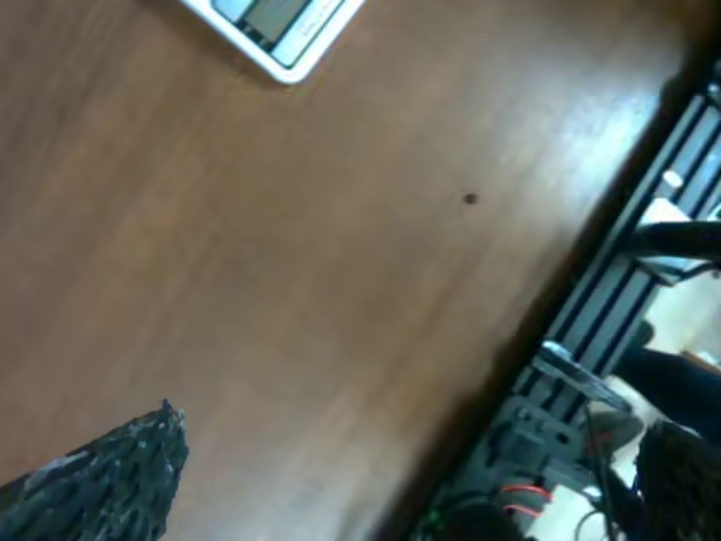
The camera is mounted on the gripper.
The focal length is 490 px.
Lining my fingers up with the scale near (284, 30) takes a sideways move of 80 mm to the left.
Along the gripper's pointing direction, the scale near (284, 30) lies ahead of the fingertips by 250 mm.
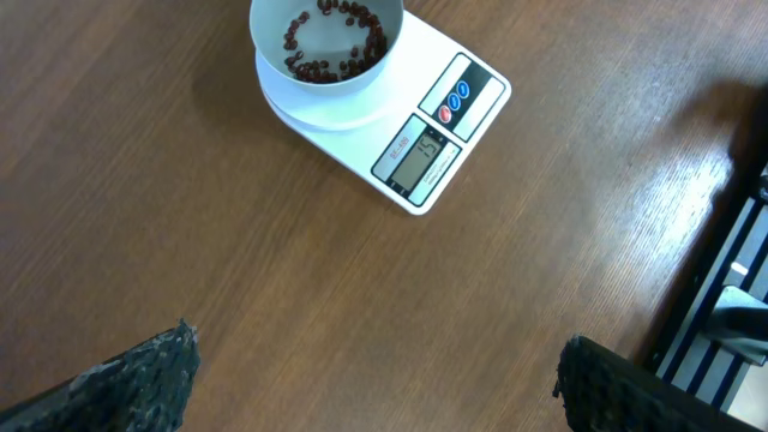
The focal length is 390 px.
Lining my fingers up with the white scale near (401, 130) takes a sideways move of 15 mm to the right.
Along the gripper's pointing direction, the white scale near (401, 130) lies ahead of the fingertips by 277 mm.
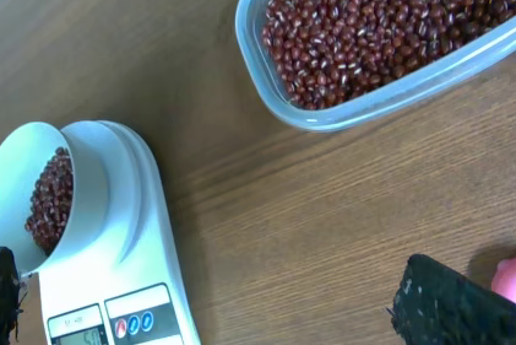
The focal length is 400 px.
Lining my fingers up with the white bowl near (27, 149) takes a sideways move of 166 mm to the left.
Along the gripper's pointing direction, the white bowl near (27, 149) lies ahead of the fingertips by 238 mm.
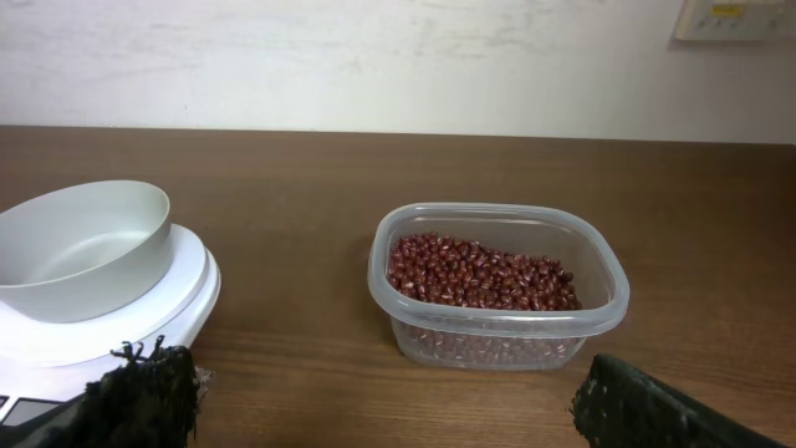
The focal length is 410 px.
Lining my fingers up with the white scale near (56, 359) takes a sideways move of 211 mm to the left.
Along the gripper's pointing direction, the white scale near (56, 359) lies ahead of the fingertips by 118 mm.
